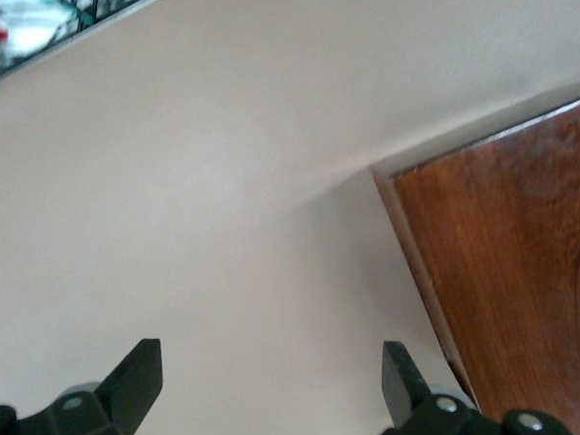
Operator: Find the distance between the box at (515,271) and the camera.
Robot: Looks like 35.9 centimetres.
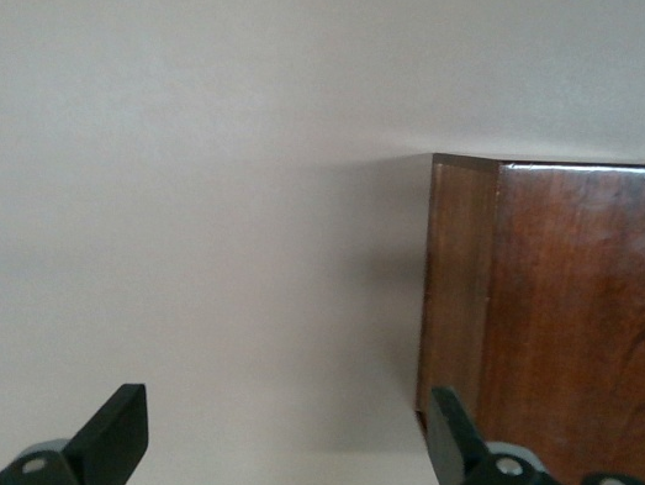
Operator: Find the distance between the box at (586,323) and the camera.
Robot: Looks like 40.1 centimetres.
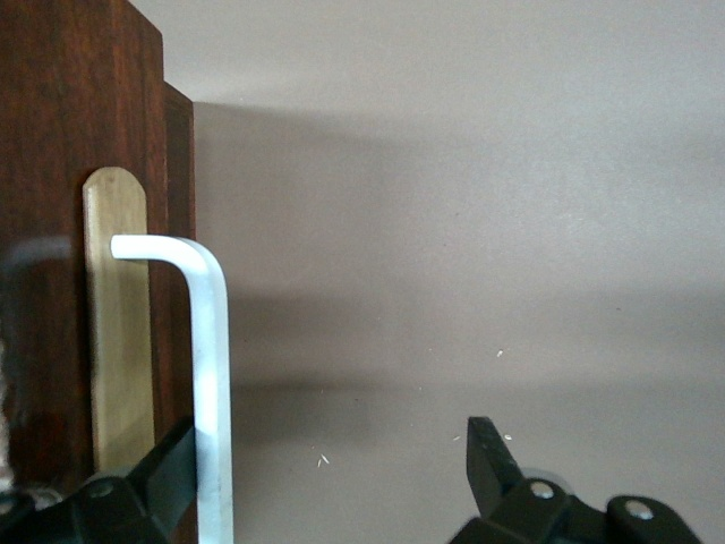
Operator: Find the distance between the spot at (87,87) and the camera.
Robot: Looks like 13.7 centimetres.
